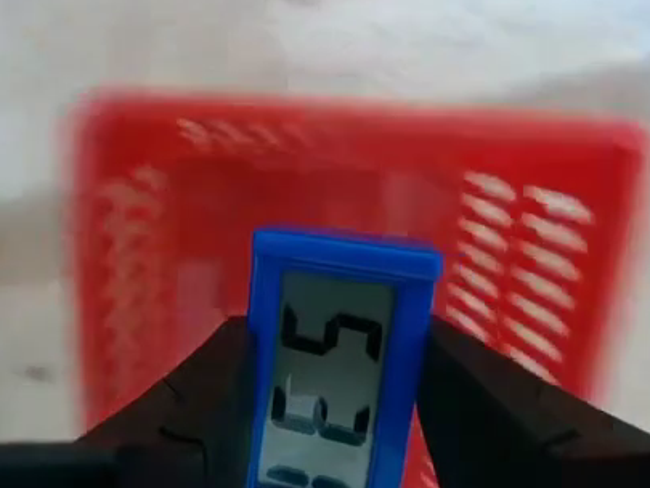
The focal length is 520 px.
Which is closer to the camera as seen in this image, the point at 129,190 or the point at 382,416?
the point at 382,416

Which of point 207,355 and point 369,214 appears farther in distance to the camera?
point 369,214

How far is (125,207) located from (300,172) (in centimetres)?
5.1

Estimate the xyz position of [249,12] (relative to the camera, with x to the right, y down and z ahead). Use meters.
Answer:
(-0.020, -0.061, 0.136)

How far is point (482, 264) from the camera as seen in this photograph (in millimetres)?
170

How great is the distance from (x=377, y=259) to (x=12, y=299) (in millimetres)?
117

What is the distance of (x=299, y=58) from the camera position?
14.2 cm

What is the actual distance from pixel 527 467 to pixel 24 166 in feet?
0.453

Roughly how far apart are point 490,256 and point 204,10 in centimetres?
11.2

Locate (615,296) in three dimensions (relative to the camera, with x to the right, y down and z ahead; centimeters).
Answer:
(9.8, 1.8, 18.3)

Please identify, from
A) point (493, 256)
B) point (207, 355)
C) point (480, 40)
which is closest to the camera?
point (207, 355)

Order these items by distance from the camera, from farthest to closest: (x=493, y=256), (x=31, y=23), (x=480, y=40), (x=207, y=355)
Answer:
(x=493, y=256) > (x=480, y=40) > (x=31, y=23) > (x=207, y=355)

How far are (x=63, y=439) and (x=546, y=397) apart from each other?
0.152 meters

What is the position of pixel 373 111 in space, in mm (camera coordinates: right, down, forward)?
(13, -38, 149)

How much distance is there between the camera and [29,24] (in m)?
0.127

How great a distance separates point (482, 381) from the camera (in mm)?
77

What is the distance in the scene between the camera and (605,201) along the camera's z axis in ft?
0.562

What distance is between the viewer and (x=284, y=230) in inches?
3.65

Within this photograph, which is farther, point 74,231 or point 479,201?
point 479,201

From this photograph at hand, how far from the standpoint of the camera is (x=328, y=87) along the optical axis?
14.6 cm

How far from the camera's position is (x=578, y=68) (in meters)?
0.157

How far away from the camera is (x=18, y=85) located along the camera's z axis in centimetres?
13.1
